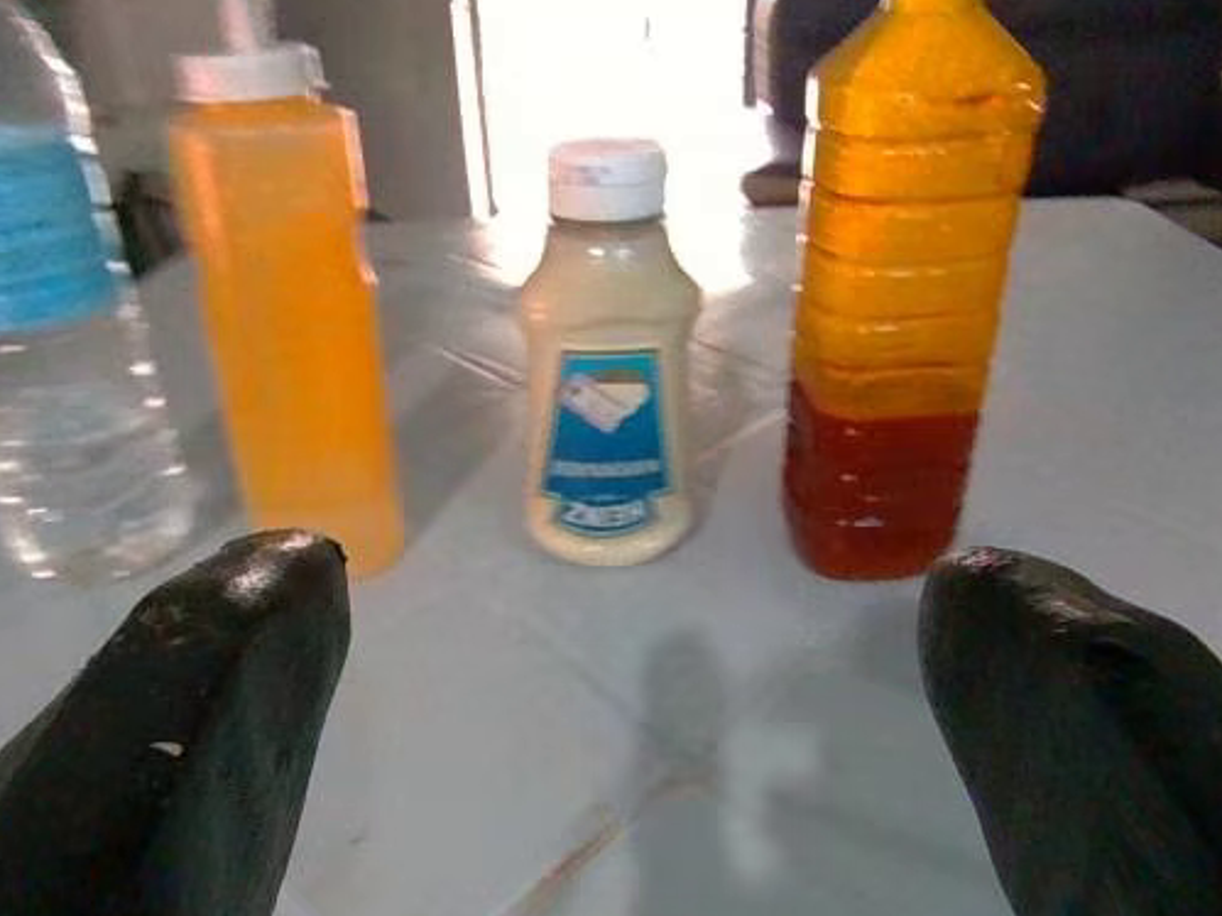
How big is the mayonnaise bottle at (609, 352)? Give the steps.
Real size ≈ 13.8 cm
Edge pixels: (609, 140), (609, 564)
Apparent size = 564 - 140 = 424 px
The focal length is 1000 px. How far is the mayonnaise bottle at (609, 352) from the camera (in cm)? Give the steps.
Distance = focal length · real size / apparent size = 1000 · 13.8 / 424 = 32.5 cm
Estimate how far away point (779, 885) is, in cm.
23.6
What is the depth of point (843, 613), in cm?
32.7
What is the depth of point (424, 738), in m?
0.287
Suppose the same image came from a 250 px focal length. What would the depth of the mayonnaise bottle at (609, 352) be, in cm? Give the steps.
Distance = focal length · real size / apparent size = 250 · 13.8 / 424 = 8.1 cm
